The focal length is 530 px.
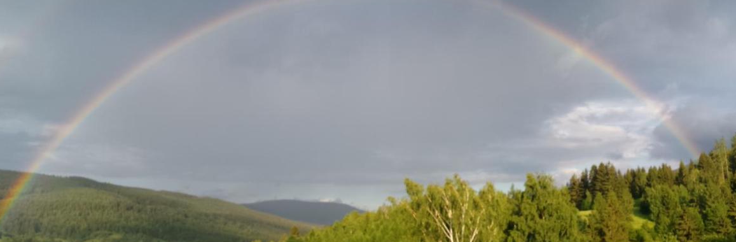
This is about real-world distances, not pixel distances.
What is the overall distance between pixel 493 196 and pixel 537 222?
5.99 metres

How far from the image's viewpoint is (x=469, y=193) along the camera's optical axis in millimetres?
63255

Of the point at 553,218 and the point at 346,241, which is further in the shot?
the point at 346,241

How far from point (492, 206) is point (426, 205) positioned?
26.6 ft

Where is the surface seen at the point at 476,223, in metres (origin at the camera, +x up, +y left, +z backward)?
(-11.77, -12.46, -60.67)

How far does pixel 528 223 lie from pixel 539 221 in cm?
131

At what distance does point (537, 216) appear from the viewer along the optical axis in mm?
62321

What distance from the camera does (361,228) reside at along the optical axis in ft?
260

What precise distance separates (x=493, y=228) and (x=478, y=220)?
4.10 meters

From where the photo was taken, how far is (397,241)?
62.0m

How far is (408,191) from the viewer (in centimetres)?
6537

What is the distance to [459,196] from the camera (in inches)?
2476

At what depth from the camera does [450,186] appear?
6315 centimetres

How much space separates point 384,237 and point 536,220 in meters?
18.1

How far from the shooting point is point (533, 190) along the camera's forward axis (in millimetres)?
64678

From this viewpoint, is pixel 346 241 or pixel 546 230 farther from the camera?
pixel 346 241

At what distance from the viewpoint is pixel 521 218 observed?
2473 inches

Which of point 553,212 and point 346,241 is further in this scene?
point 346,241

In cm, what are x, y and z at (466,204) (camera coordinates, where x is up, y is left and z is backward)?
(-969, -1151, -6181)

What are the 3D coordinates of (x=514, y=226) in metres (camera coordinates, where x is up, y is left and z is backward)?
(-12.64, -17.63, -63.45)

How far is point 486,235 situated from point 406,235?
9.35 m
